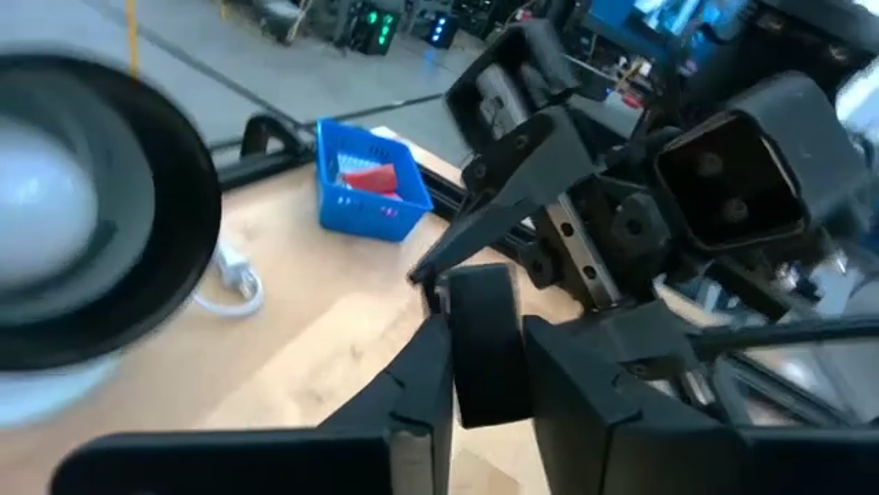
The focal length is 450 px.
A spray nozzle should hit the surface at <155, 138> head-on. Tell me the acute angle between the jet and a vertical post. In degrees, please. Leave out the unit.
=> 75
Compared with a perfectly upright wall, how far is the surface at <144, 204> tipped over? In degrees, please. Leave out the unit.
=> 3
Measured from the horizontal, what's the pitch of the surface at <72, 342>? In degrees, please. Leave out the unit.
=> 20
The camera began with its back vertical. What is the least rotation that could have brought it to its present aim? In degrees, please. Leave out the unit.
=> 31
